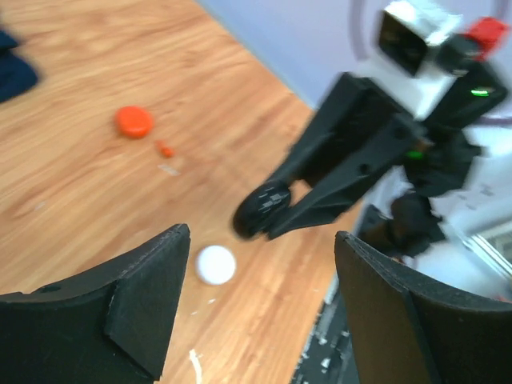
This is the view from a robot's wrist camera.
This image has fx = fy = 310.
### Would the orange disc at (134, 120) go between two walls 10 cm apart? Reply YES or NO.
YES

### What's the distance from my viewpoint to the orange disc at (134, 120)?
42.4 cm

